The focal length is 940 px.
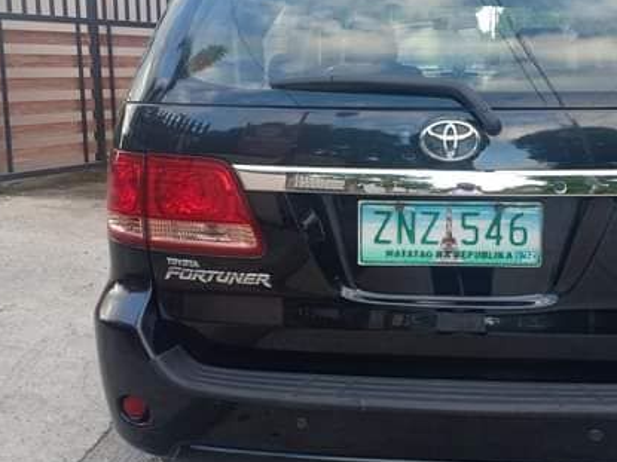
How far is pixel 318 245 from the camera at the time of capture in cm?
219

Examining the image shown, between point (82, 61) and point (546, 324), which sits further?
point (82, 61)

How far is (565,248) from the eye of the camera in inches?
82.4

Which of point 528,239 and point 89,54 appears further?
point 89,54

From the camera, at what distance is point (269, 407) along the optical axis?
7.21 ft

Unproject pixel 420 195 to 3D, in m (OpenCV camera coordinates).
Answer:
(0.25, -0.08, 2.11)

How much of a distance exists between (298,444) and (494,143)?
85 centimetres

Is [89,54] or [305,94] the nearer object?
[305,94]

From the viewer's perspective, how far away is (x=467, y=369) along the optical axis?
219cm

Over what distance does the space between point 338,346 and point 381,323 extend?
0.12 meters

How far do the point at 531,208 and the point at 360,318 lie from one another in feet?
1.54

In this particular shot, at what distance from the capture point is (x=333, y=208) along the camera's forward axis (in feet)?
7.12

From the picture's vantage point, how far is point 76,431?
357 cm

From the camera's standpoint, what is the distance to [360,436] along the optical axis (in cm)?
219

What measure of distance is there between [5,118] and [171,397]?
18.9ft

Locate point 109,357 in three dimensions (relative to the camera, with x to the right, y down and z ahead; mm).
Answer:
(-489, 312, 2381)

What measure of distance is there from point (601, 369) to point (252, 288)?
84 cm

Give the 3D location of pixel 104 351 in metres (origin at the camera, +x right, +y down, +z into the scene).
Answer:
(-0.50, 0.30, 2.39)

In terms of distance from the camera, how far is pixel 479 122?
6.86 feet

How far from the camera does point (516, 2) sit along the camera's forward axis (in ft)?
7.35

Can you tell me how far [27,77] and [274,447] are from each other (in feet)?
20.4
